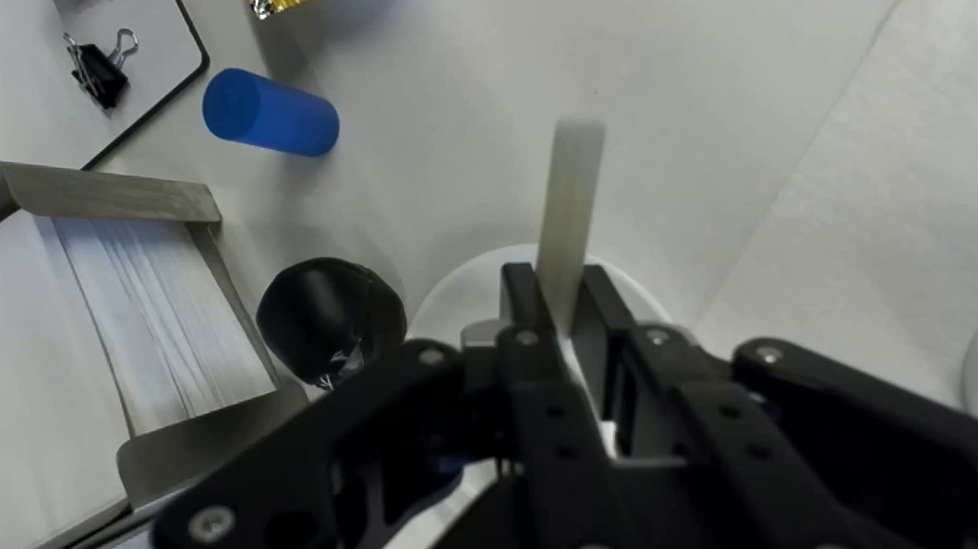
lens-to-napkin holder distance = 30 cm
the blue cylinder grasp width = 3 cm
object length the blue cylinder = 7 cm
